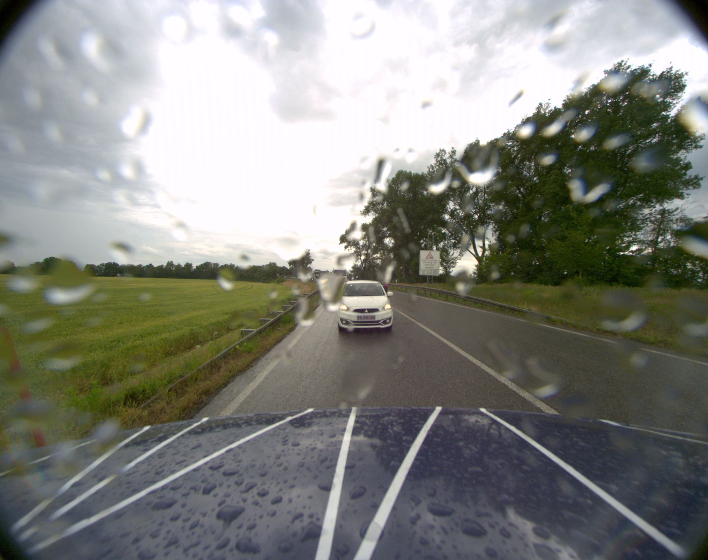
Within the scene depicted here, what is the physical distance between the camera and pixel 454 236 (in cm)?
5556

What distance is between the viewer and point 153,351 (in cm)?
772

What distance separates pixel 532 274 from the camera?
40.5 metres

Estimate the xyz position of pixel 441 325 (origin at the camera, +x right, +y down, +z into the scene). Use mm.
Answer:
(2998, 1479, 8681)

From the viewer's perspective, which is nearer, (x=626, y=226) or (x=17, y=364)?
(x=17, y=364)

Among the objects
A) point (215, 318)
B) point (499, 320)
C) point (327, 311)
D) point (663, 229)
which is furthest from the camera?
point (663, 229)

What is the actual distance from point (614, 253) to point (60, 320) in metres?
49.5

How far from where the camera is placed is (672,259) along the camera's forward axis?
25191 millimetres

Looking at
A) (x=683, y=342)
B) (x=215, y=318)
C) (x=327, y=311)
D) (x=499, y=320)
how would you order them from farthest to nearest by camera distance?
(x=215, y=318)
(x=327, y=311)
(x=499, y=320)
(x=683, y=342)

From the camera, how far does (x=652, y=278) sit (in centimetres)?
2685

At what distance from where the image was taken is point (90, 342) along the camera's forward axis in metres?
9.25

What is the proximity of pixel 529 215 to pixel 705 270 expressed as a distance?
21674mm

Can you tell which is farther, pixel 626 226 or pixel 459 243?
pixel 459 243

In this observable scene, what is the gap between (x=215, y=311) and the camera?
734 inches

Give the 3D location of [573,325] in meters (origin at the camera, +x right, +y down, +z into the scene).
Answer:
(7.10, 1.39, 8.09)

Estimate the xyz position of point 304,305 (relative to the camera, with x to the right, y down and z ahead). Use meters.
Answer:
(-3.07, 1.41, 15.13)

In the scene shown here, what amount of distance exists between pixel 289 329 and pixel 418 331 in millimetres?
4069

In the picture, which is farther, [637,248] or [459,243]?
[459,243]

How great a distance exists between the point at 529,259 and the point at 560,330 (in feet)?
135

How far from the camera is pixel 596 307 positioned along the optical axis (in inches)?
516

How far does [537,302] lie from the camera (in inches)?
616

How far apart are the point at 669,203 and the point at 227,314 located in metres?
55.0

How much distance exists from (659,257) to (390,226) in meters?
39.7
